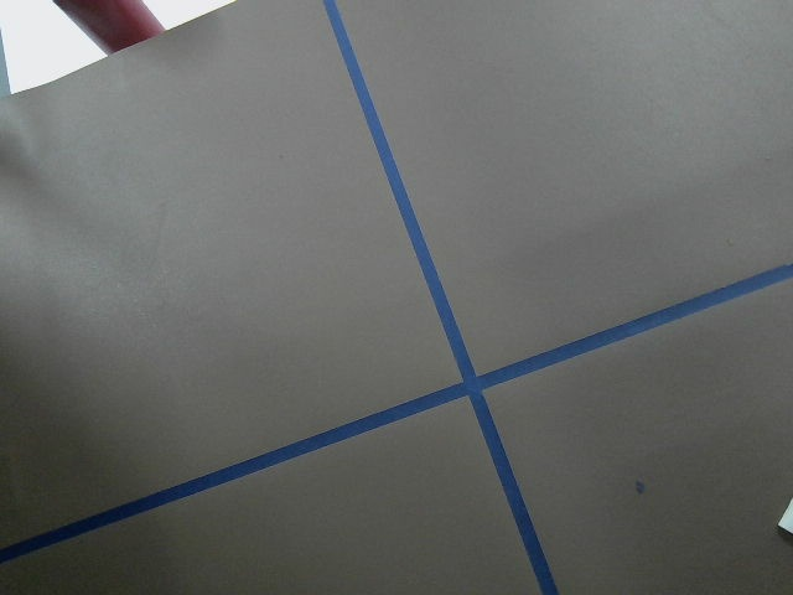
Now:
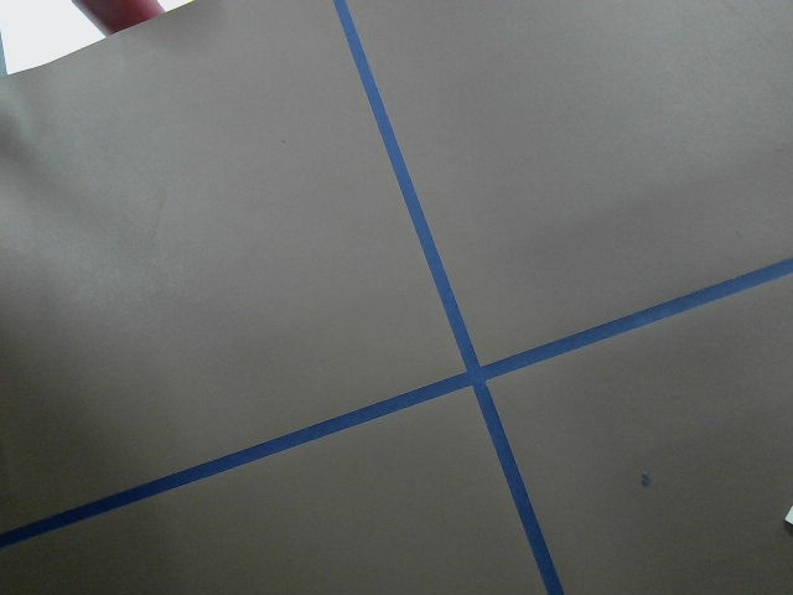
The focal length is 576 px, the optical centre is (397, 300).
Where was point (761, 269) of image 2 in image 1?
[751, 278]
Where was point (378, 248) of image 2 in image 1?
[375, 261]
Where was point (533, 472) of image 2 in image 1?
[530, 481]
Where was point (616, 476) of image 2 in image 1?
[611, 483]
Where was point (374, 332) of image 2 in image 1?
[372, 344]
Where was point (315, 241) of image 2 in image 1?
[313, 254]
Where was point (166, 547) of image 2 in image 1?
[170, 558]
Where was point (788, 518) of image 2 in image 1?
[781, 524]
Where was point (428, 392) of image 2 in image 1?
[425, 402]
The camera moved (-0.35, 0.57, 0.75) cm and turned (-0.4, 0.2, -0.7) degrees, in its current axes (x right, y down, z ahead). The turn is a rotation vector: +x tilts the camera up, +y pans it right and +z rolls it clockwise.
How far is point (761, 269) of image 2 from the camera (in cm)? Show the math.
Match in image 1: (751, 278)
Lens distortion: small
With the camera's turn undone = (751, 278) rotated by (0.4, -0.2, 0.7) degrees = (749, 278)
Parallax in x = 749 - 761 = -12 px
Pixels from centre = 749 - 397 = 352 px
Depth = (focal length · move right - pixels from centre · move ahead) / parallax = (576 · (-0.35) - 352 · 0.75) / (-12) = (-201.6 - 264) / (-12) = -465.6 / (-12) = 38.8 cm
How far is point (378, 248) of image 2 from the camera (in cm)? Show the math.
Match in image 1: (375, 261)
Lens distortion: small
With the camera's turn undone = (375, 261) rotated by (0.4, -0.2, 0.7) degrees = (373, 257)
Parallax in y = 257 - 248 = 9 px, too small to triangulate
Estimated depth ≈ 43.9 cm
